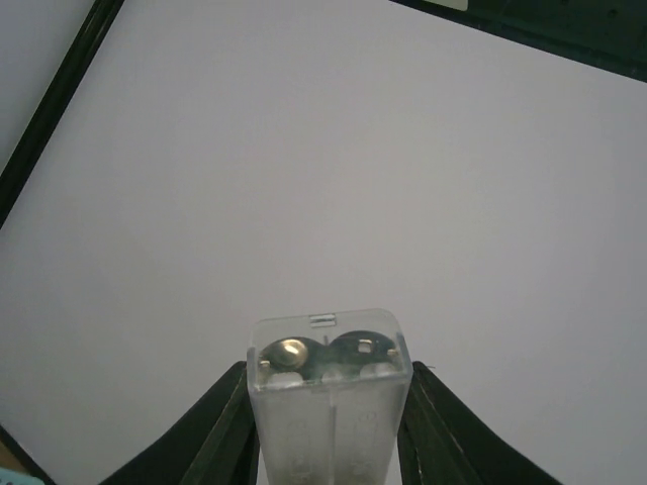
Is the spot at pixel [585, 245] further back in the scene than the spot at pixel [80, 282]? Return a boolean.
false
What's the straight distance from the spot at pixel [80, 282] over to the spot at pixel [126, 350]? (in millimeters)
158 mm
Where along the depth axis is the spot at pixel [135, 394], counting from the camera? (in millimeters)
632 mm
